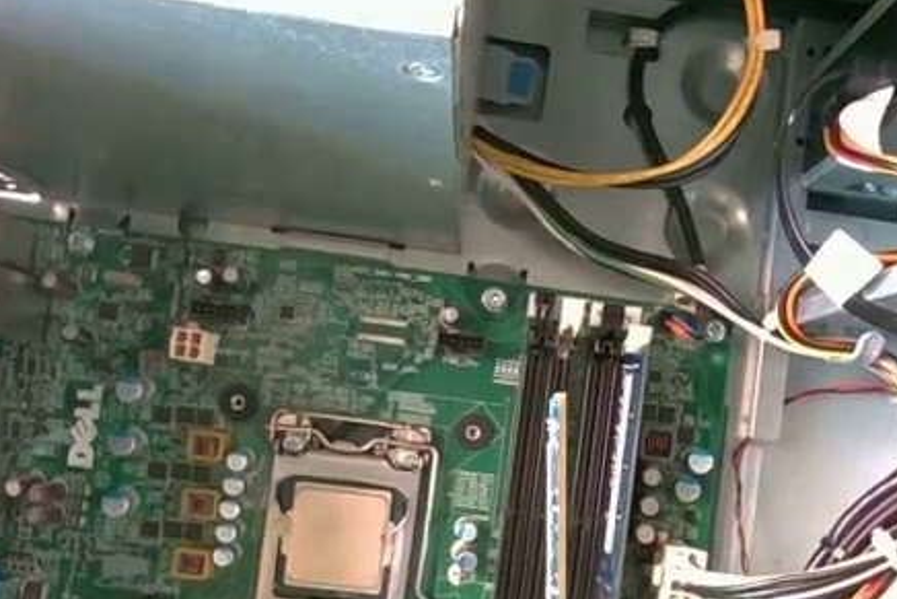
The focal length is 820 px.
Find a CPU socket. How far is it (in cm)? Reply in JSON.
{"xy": [342, 554], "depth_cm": 25.4}
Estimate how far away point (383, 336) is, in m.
0.262
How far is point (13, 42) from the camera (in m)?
0.145
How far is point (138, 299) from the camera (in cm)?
25.8
